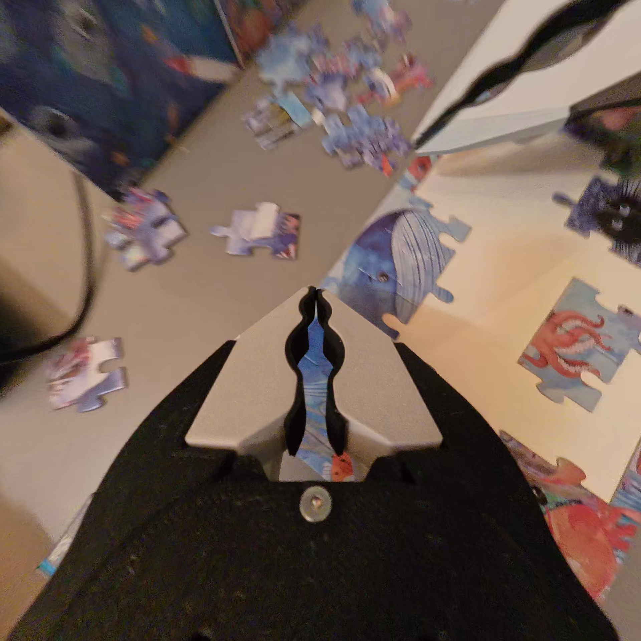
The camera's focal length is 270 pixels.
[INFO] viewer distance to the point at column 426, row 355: 16.8 cm
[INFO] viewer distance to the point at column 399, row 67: 21.5 cm
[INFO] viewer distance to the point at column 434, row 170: 19.4 cm
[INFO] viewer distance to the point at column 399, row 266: 18.1 cm
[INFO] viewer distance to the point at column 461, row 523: 4.8 cm
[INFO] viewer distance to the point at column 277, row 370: 8.5 cm
